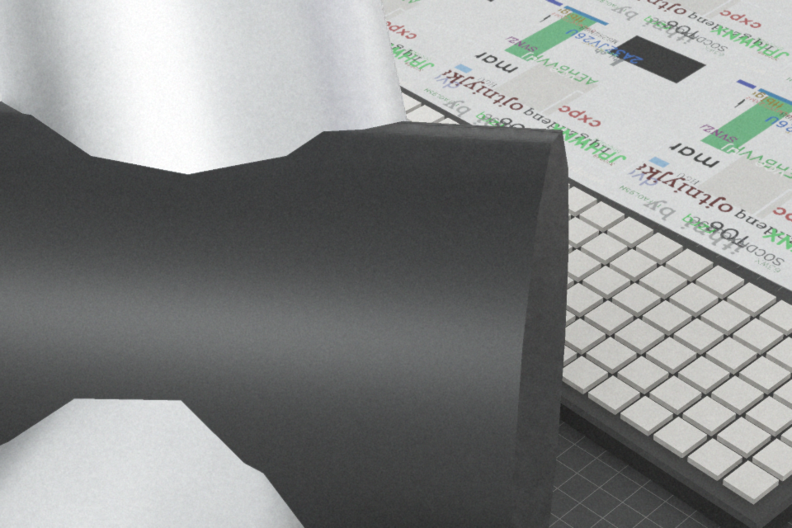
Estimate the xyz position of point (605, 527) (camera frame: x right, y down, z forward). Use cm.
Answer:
(8.7, 11.0, 70.3)

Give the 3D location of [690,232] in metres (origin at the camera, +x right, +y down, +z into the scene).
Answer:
(0.382, -0.041, 2.185)

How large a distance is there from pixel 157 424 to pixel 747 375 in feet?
1.73

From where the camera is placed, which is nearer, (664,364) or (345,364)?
(345,364)

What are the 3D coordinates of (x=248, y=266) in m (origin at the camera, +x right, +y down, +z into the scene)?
(-0.023, 0.000, 0.264)

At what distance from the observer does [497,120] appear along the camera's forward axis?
2.42 meters

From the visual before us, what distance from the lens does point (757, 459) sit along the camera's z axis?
706mm

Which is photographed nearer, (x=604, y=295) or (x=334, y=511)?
(x=334, y=511)

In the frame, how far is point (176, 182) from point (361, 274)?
3.7 centimetres

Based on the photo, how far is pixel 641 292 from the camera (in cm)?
79.9

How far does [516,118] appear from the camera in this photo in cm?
242.2

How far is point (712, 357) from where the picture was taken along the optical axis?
2.492 ft

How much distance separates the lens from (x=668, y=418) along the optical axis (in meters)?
0.73

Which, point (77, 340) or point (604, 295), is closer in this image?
point (77, 340)

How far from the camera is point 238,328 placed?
260 millimetres

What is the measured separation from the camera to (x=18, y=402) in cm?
26.5

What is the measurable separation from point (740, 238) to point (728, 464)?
150.0 centimetres

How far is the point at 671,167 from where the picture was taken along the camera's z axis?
7.564ft

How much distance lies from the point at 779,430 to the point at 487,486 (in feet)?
1.62
